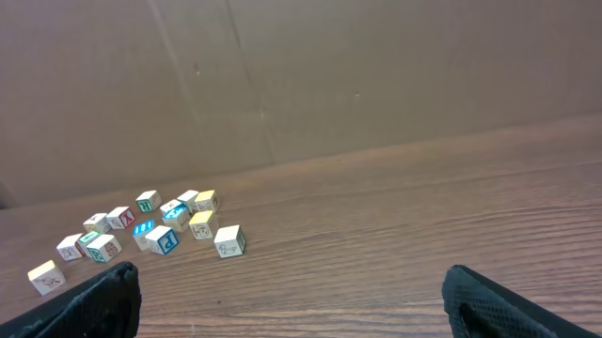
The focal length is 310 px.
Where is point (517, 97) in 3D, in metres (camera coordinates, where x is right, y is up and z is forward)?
(0.400, 0.129, 0.551)

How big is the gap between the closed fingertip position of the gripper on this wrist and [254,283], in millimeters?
287

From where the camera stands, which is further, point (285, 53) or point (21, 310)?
point (285, 53)

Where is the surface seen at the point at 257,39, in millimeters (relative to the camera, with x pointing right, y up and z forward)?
(-75, 235, 558)

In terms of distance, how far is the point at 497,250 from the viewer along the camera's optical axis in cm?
31.8

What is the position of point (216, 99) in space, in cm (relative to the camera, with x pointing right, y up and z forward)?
(-16.5, 13.8, 61.9)

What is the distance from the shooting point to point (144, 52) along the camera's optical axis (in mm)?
594

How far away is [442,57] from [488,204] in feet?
0.934

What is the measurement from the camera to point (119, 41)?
1.940 ft

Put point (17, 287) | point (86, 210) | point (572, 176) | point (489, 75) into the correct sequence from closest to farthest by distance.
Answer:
point (572, 176)
point (17, 287)
point (489, 75)
point (86, 210)

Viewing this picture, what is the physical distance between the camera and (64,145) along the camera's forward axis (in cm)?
73.0

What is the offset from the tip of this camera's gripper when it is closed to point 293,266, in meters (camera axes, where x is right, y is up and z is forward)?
(-0.005, -0.084, 0.274)

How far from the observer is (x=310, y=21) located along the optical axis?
534mm

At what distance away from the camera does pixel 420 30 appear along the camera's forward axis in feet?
1.712

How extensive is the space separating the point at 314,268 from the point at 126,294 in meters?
0.291

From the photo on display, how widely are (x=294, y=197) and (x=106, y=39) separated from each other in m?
0.484

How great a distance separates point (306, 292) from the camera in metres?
0.329

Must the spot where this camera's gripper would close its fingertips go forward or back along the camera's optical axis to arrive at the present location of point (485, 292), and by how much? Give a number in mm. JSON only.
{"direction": "back", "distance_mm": 19}

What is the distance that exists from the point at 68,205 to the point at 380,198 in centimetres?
74.5

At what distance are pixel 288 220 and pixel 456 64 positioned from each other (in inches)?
15.92

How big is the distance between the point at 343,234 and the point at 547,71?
0.472m

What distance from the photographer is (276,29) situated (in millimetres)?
546

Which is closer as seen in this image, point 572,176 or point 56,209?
point 572,176

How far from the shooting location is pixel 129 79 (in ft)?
2.049

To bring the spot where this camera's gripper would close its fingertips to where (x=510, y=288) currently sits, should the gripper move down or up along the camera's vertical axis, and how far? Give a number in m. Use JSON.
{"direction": "down", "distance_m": 0.076}

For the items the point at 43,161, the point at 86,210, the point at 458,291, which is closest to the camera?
the point at 458,291

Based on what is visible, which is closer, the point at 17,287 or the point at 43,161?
the point at 17,287
